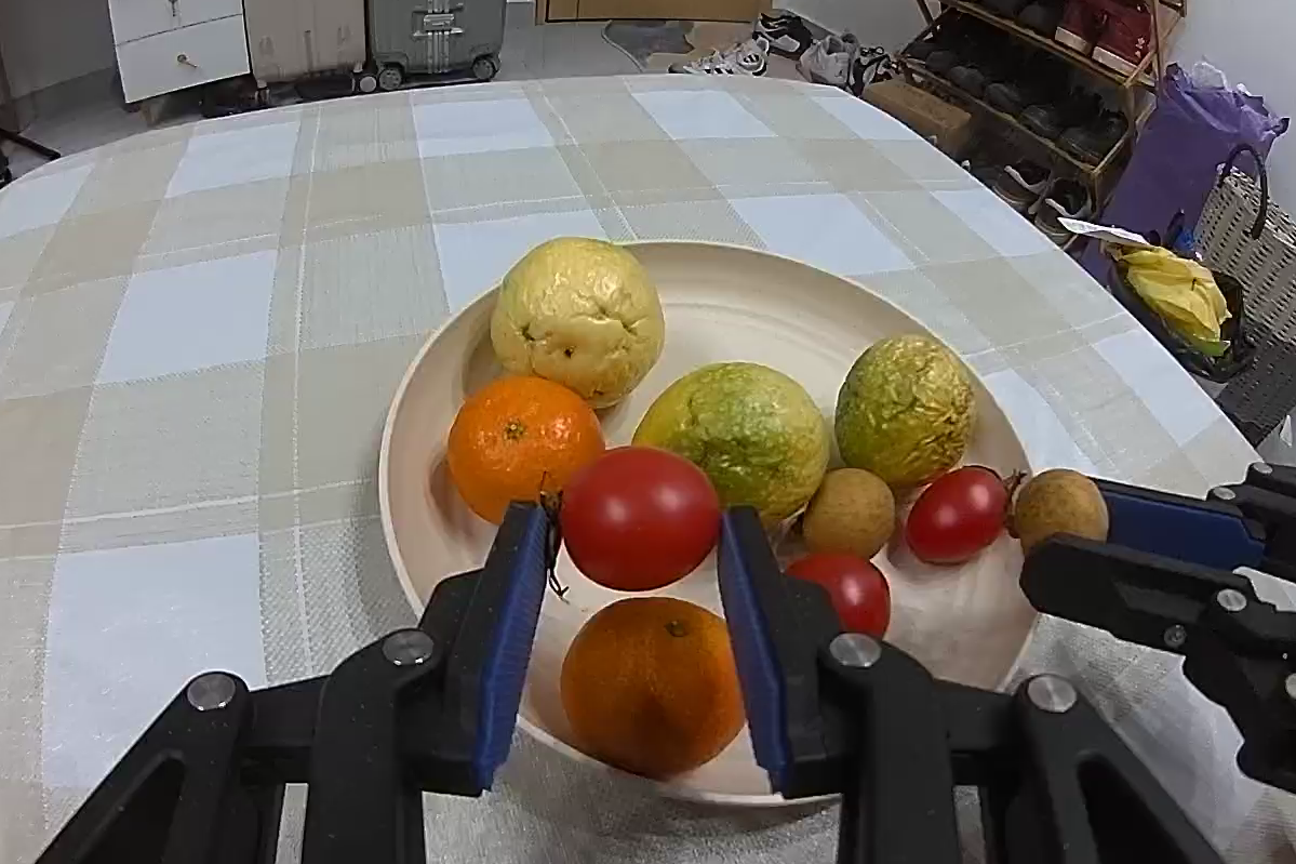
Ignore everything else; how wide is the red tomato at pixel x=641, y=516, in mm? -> 28mm
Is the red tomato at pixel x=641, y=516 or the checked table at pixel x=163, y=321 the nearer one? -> the red tomato
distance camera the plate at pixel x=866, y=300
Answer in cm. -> 24.2cm
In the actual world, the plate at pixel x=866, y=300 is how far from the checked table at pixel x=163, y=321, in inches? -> 11.1in
